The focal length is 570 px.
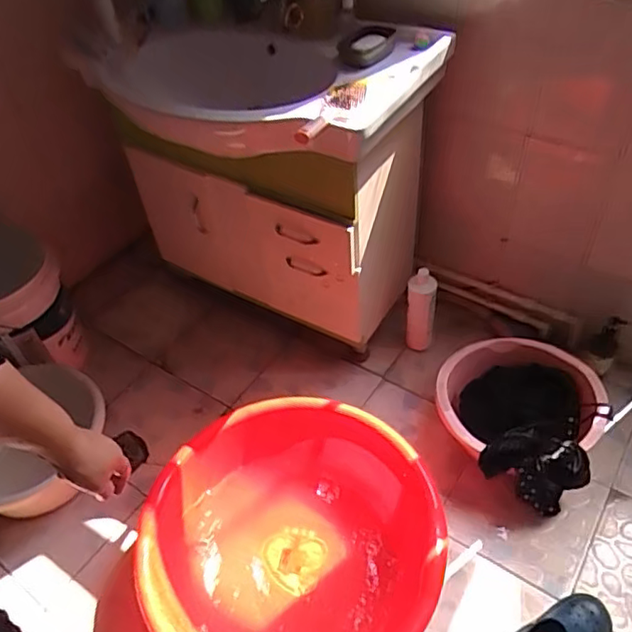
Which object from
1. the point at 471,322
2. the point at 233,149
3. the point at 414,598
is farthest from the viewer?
the point at 471,322

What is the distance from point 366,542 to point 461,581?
0.213 m

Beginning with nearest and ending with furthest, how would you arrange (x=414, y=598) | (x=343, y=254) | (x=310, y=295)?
(x=414, y=598) → (x=343, y=254) → (x=310, y=295)

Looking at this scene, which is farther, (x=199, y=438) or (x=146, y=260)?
(x=146, y=260)

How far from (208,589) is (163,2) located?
4.185 ft

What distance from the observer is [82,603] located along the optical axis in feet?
4.016

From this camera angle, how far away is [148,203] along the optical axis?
1.584 meters

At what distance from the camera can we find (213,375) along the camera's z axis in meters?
1.623

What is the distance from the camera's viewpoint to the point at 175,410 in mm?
1559

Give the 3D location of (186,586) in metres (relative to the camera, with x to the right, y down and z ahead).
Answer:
(-0.261, 0.545, 1.154)

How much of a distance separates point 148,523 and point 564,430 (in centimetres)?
89.3

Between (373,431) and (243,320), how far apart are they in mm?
659

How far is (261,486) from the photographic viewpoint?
1.363 meters

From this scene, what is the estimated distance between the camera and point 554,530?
4.196 ft

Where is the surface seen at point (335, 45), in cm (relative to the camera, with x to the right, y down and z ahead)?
(4.0, -55.9, 118.1)

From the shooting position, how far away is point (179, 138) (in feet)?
3.888

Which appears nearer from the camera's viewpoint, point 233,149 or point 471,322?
point 233,149

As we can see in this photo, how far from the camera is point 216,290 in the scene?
71.05 inches

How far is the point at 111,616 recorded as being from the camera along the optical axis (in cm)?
120.8

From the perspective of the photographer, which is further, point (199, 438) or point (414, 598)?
point (199, 438)

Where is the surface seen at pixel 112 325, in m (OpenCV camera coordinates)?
(-0.616, 0.029, 1.734)

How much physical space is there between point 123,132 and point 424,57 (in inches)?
30.35

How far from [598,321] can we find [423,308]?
45.5 cm
